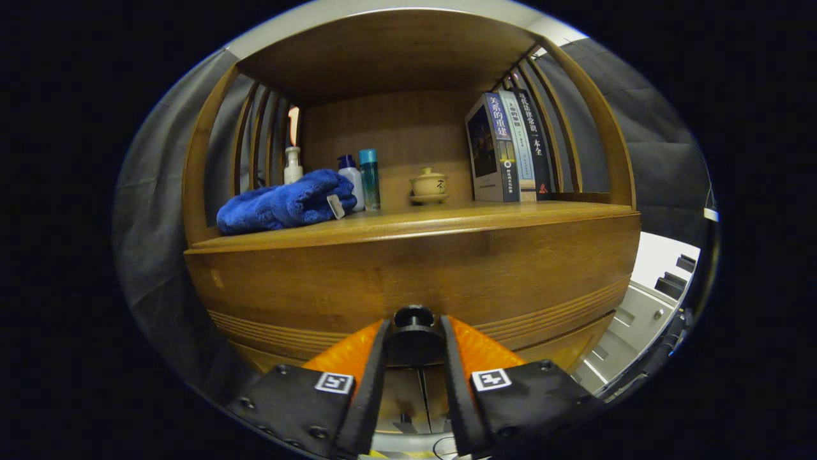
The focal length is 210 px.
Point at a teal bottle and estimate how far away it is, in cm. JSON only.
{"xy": [369, 179], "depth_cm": 42.3}
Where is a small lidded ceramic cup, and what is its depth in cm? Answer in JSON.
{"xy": [429, 185], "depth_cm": 41.5}
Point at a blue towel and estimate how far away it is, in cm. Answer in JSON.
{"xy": [284, 203], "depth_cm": 18.9}
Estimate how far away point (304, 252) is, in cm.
14.7
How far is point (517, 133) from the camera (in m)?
0.294
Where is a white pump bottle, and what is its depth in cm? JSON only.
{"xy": [293, 166], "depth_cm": 39.0}
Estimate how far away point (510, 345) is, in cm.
16.0
